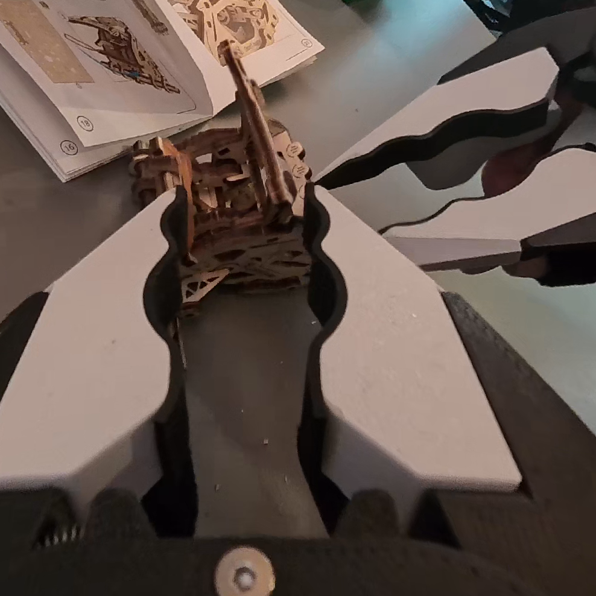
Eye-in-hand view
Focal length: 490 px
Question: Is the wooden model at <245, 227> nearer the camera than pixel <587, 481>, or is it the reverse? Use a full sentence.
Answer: Between the wooden model at <245, 227> and pixel <587, 481>, the one more in the foreground is pixel <587, 481>.

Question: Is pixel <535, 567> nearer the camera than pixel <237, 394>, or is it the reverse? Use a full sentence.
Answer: Between pixel <535, 567> and pixel <237, 394>, the one more in the foreground is pixel <535, 567>.

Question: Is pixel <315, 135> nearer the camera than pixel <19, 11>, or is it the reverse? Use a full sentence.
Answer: Between pixel <315, 135> and pixel <19, 11>, the one more in the foreground is pixel <19, 11>.

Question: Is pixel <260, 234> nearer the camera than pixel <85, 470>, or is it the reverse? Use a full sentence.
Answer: Between pixel <260, 234> and pixel <85, 470>, the one more in the foreground is pixel <85, 470>.

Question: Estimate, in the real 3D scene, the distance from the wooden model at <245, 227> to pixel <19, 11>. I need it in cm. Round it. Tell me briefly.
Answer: Straight-line distance, the wooden model at <245, 227> to pixel <19, 11>: 12 cm.

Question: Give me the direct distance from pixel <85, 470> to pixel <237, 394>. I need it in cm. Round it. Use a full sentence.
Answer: A string stretched from pixel <85, 470> to pixel <237, 394> would measure 12 cm.

